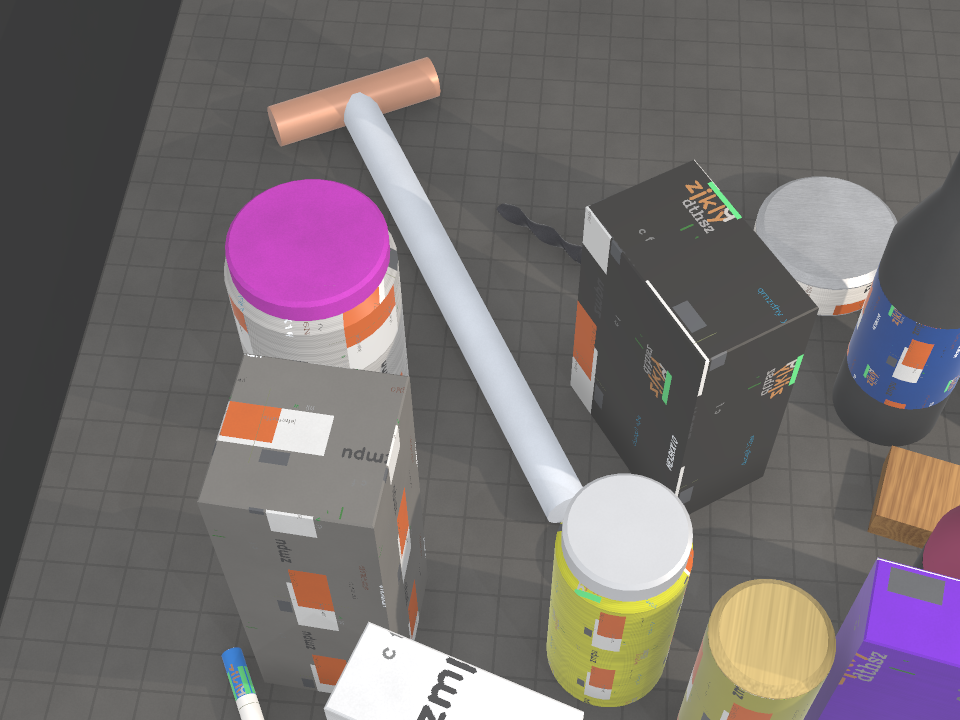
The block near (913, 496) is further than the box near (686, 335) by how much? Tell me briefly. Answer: 112 mm more distance.
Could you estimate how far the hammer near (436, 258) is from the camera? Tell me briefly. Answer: Roughly 828 mm.
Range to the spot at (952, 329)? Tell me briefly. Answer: Estimated at 688 mm.
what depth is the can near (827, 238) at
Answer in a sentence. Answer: I'd estimate 821 mm.
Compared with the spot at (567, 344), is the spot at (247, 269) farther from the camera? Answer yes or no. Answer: No.
